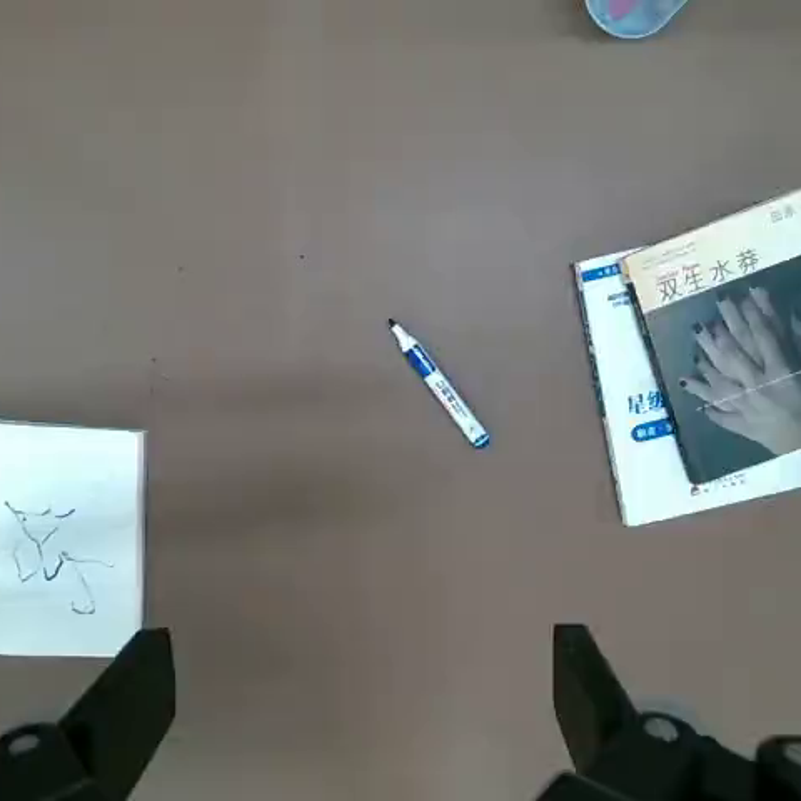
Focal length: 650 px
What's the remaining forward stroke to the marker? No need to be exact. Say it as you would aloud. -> forty centimetres
